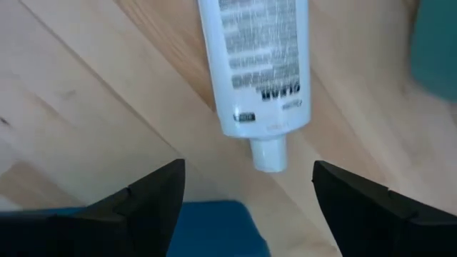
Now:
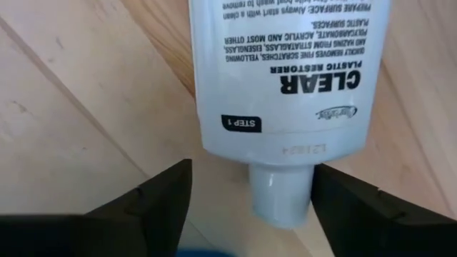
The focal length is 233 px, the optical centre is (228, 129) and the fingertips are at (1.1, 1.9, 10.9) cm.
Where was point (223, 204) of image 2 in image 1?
[233, 169]
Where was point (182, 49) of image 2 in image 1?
[198, 76]
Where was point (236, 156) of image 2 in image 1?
[243, 135]
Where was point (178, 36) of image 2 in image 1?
[195, 69]
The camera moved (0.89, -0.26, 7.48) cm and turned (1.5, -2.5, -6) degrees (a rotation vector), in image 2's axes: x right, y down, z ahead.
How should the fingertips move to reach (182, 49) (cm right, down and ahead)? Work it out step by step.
In image 1: (198, 76)
Lens distortion: small
Corrected for the turn = (198, 76) rotated by (-1.5, 2.5, 6) degrees = (214, 80)
Parallax in x = 214 - 182 = 32 px
Pixels from centre = 214 - 228 = -14 px
Depth = (focal length * move right - pixels from centre * move ahead) / parallax = (233 * 0.89 - (-14) * 7.48) / 32 = (207.37 - (-104.72)) / 32 = 312.09 / 32 = 9.8 cm
Right of the camera = (x - centre x) * depth / focal length = (182 - 228) * 9.8 / 233 = -1.9 cm
Down from the camera = (y - centre y) * depth / focal length = (49 - 129) * 9.8 / 233 = -3.4 cm
Offset = (right, down, depth) - fingertips = (-1.9, -3.4, 9.8) - (1.1, 1.9, 10.9) = (-3.0, -5.3, -1.1) cm
Between the fingers? no
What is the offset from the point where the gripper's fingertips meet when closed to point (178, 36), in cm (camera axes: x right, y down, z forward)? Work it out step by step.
In image 1: (195, 69)
Lens distortion: small
Corrected for the turn = (195, 69) rotated by (-1.5, 2.5, 6) degrees = (212, 73)
Parallax in y = 73 - 36 = 37 px
Pixels from centre = 73 - 129 = -56 px
Depth = (focal length * move down - pixels from centre * move ahead) / parallax = (233 * (-0.26) - (-56) * 7.48) / 37 = (-60.58 - (-418.88)) / 37 = 358.3 / 37 = 9.7 cm
Right of the camera = (x - centre x) * depth / focal length = (178 - 228) * 9.7 / 233 = -2.1 cm
Down from the camera = (y - centre y) * depth / focal length = (36 - 129) * 9.7 / 233 = -3.9 cm
Offset = (right, down, depth) - fingertips = (-2.1, -3.9, 9.7) - (1.1, 1.9, 10.9) = (-3.2, -5.8, -1.2) cm
Between the fingers? no
